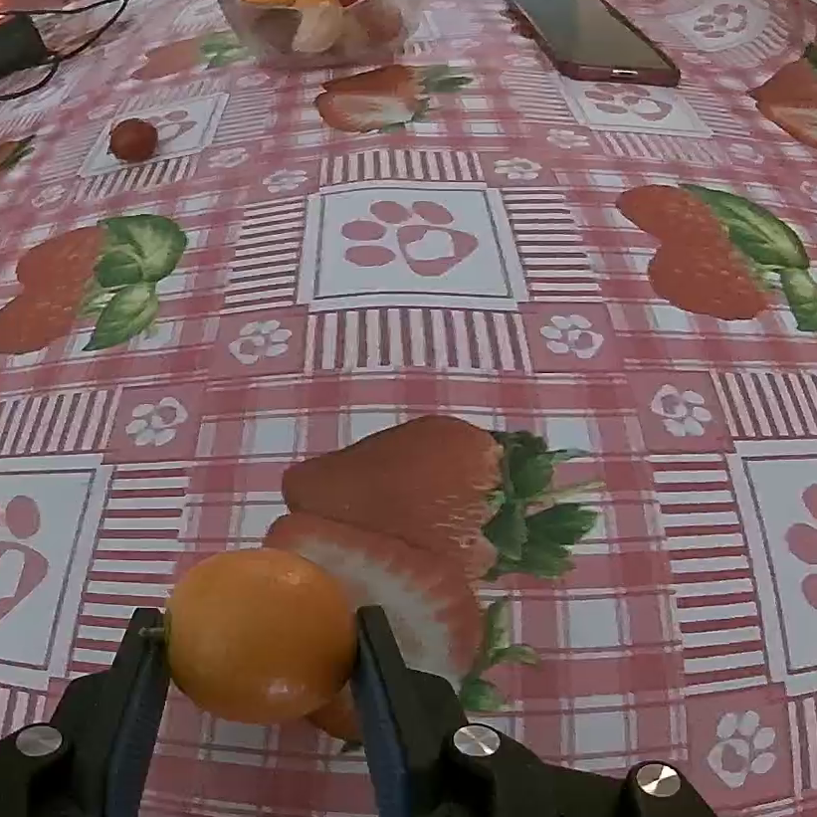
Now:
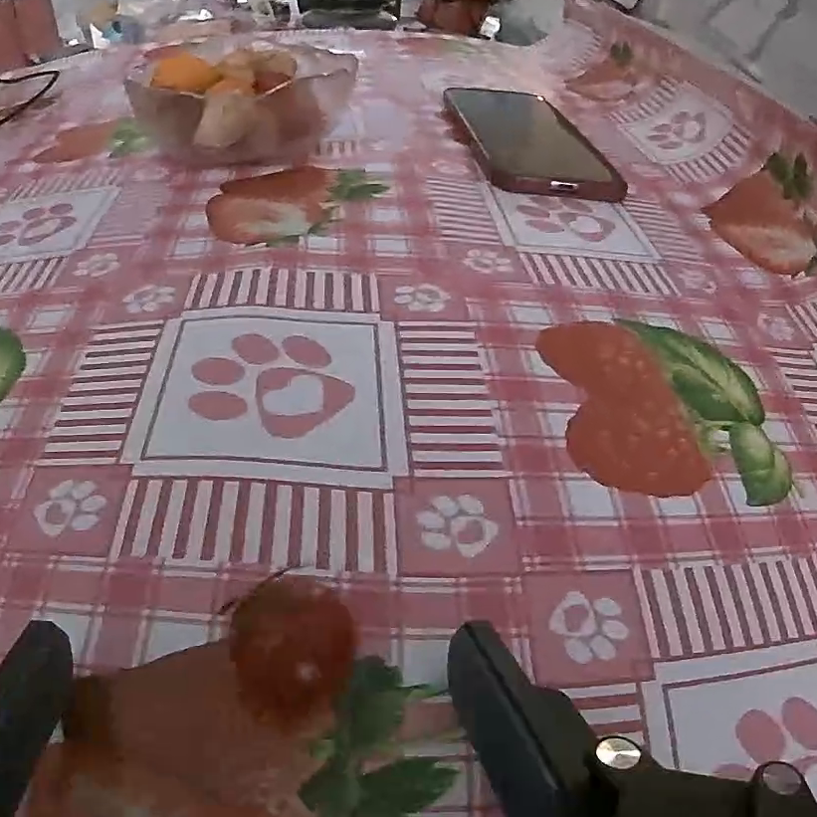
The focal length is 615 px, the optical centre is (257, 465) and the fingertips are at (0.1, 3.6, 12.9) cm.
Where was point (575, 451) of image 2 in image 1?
[656, 283]
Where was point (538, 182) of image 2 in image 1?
[600, 70]
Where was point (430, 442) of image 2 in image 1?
[542, 276]
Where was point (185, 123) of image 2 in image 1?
[282, 33]
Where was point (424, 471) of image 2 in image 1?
[540, 297]
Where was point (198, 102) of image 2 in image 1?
[292, 14]
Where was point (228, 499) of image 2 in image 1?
[393, 322]
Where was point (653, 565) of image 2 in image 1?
[726, 369]
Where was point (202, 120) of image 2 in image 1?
[299, 30]
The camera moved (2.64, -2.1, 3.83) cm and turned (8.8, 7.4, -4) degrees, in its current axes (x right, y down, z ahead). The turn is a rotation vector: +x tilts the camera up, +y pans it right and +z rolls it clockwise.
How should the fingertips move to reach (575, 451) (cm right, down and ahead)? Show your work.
Match in image 1: (656, 283)
Lens distortion: too large to triangulate
Depth by eye: about 15.3 cm
Right of the camera: about 8.7 cm
Down from the camera: about -0.4 cm
From the fingertips = (right, down, depth) - fingertips = (8.7, -0.4, 15.3) - (0.1, 3.6, 12.9) = (8.6, -4.0, 2.4) cm
Would the fingertips close on that exact spot? no
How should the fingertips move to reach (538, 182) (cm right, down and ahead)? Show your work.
Match in image 1: (600, 70)
Lens distortion: too large to triangulate
Depth by eye: about 25.2 cm
Right of the camera: about 13.6 cm
Down from the camera: about -13.6 cm
From the fingertips = (right, down, depth) - fingertips = (13.6, -13.6, 25.2) - (0.1, 3.6, 12.9) = (13.5, -17.2, 12.3) cm
Would the fingertips close on that exact spot? no
